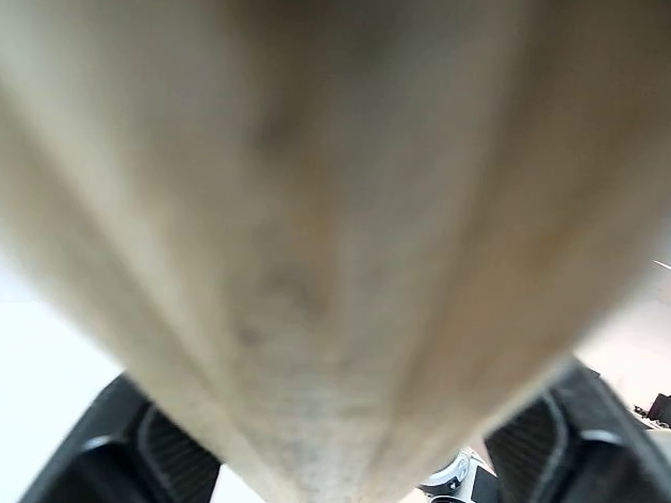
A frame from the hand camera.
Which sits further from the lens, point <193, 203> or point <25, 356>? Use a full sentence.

Of point <25, 356> and point <193, 203>, the one farther from the camera is point <25, 356>.

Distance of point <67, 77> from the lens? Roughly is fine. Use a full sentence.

Point <67, 77> appears at a camera distance of 82mm.

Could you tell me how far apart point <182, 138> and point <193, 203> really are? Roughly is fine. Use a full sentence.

A straight line from point <182, 138> to point <193, 203> would be 14mm long.

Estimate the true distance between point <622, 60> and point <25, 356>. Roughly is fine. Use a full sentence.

A straight line from point <622, 60> to point <25, 356> would be 637mm long.

